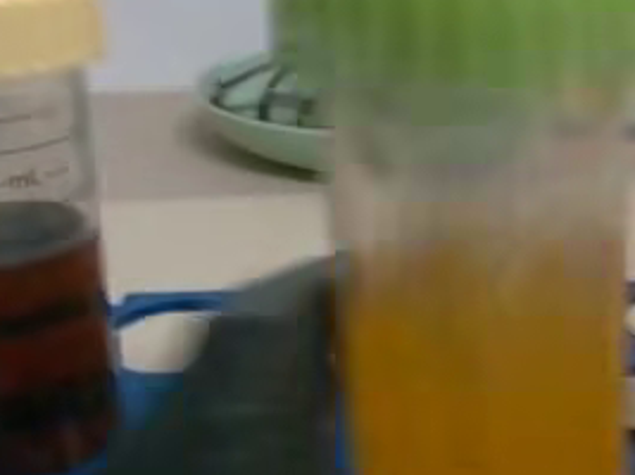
1. How far does the camera sit from the spot at pixel (552, 309)? Report lengths in m.
about 0.086 m
2. Compare the spot at pixel (341, 24) with the spot at pixel (203, 129): which one is closer to the camera?
the spot at pixel (341, 24)
3. From this vantage point, how far off is the spot at pixel (583, 46)? Report lengths in m.
about 0.078 m
4. What's the z-distance of the spot at pixel (46, 461) from the camera? Report lengths in m.
about 0.157 m
5. At what distance from the camera does the spot at pixel (583, 70) appear? Report lengths in m.
about 0.079 m
6. The spot at pixel (13, 112) — depth? Report lengths in m.
about 0.139 m
